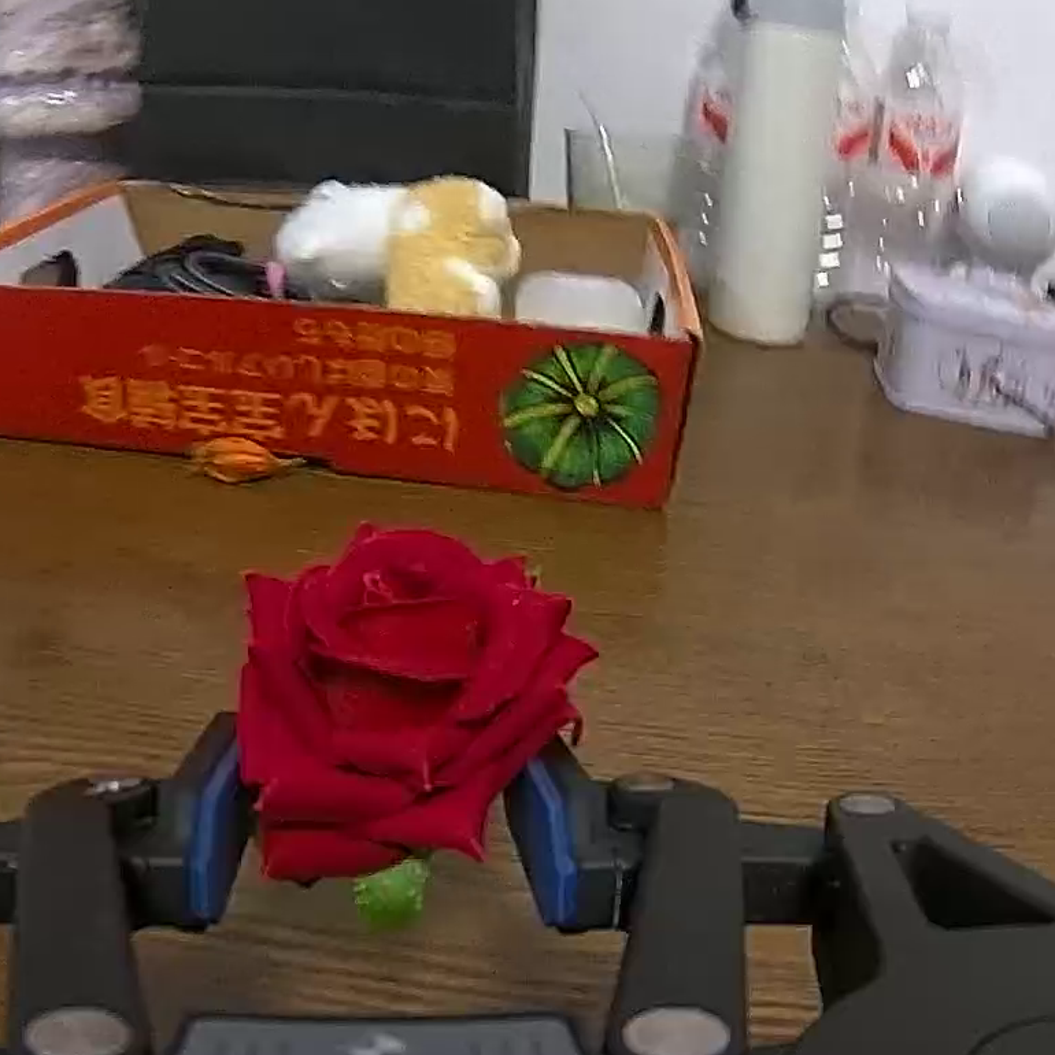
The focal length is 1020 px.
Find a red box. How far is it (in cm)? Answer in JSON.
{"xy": [25, 351], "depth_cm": 38.7}
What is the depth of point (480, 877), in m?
0.218
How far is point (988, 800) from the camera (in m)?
0.232
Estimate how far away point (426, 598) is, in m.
0.127
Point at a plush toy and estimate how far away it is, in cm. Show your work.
Pixel: (451, 245)
Edges: (389, 242), (520, 248)
Apparent size = sqrt((520 - 389)^2 + (248 - 242)^2) = 131 px
Actual size: about 6.2 cm
Depth = focal length * actual size / apparent size = 1020 * 6.2 / 131 = 48.3 cm
